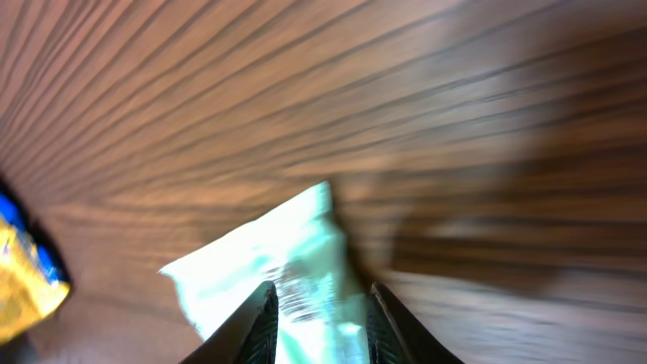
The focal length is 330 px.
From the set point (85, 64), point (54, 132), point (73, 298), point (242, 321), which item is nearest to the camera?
point (242, 321)

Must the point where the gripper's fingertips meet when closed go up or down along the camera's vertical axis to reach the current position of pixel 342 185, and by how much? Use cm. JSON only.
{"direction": "up", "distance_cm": 3.3}

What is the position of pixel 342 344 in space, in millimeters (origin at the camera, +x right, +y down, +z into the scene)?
(7, 55, 110)

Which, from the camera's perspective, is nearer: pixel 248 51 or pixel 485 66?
pixel 485 66

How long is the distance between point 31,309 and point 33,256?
8.3 cm

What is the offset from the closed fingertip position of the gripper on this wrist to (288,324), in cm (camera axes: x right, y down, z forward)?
(-1.1, 1.7, 2.3)

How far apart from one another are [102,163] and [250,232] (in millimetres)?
107

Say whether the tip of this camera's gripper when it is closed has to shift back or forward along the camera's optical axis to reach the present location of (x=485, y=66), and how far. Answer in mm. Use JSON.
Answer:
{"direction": "back", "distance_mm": 20}

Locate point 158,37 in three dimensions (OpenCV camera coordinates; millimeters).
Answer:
(-62, -54, 124)

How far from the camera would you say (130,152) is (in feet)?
0.522

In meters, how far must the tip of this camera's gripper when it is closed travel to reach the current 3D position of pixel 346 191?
0.034

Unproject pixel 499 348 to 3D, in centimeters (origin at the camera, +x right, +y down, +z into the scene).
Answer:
(5.3, 4.9, 9.6)

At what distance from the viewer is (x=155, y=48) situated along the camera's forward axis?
0.127 meters

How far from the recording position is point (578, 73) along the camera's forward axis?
0.067m

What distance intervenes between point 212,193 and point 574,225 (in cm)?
12.2

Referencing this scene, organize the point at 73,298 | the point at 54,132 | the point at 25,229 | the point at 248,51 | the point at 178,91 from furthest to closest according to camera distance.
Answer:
the point at 73,298, the point at 25,229, the point at 54,132, the point at 178,91, the point at 248,51

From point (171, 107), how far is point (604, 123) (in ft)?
0.453

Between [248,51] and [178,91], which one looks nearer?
[248,51]

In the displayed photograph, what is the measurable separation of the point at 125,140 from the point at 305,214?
0.106m

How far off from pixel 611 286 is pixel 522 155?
0.122 feet

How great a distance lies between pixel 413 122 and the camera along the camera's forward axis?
0.087 m

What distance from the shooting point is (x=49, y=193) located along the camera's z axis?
22.8 cm

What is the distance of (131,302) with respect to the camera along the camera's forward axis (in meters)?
0.219

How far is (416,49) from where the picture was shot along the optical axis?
0.081 meters

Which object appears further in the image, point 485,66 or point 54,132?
point 54,132

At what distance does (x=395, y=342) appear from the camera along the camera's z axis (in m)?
0.066

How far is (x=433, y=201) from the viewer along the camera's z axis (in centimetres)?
9.1
